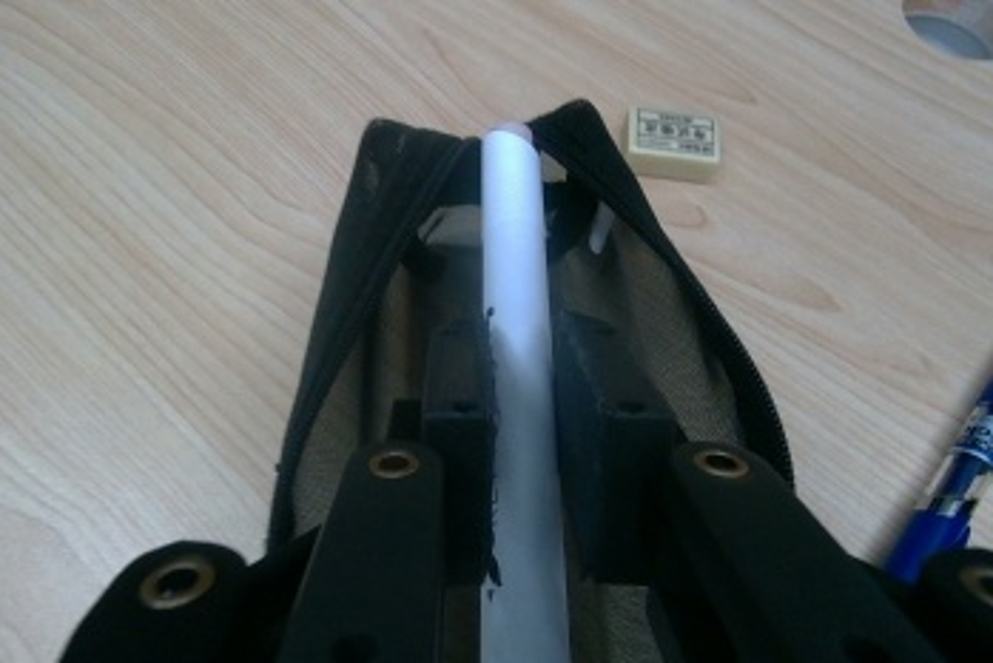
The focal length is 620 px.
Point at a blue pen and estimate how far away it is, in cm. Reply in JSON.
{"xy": [988, 436], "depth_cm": 17.5}
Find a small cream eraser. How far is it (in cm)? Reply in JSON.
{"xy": [670, 140], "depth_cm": 21.7}
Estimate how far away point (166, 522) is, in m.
0.17
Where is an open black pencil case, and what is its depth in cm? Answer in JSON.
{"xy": [357, 268], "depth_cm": 12.5}
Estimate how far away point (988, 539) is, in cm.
17.3
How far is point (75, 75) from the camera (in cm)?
24.5
